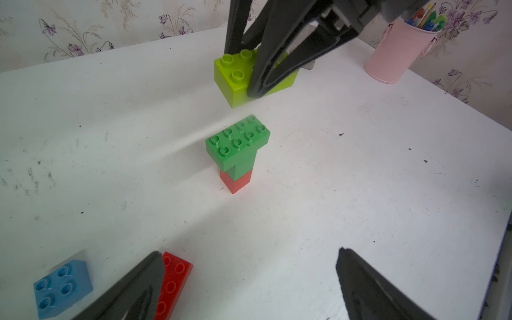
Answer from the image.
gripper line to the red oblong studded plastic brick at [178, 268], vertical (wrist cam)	Down: 94 mm.
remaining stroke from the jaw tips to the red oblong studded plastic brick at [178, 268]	57 mm.
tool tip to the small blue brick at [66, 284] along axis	37 mm.
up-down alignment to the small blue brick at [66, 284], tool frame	Down: 88 mm.
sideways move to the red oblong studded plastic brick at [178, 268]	Left: 78 mm.
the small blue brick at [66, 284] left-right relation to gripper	Left.
